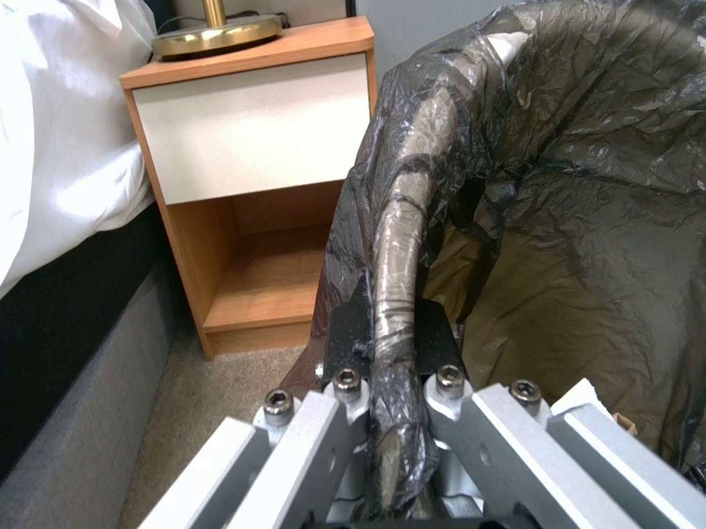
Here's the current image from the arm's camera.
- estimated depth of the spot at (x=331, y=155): 23.3 in.
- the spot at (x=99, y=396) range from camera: 20.2 in.
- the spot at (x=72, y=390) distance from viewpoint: 18.7 in.
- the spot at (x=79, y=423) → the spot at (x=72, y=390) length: 1.4 in.
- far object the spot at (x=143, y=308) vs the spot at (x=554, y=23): The spot at (x=143, y=308).
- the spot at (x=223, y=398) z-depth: 27.1 in.
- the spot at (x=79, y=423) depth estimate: 18.4 in.
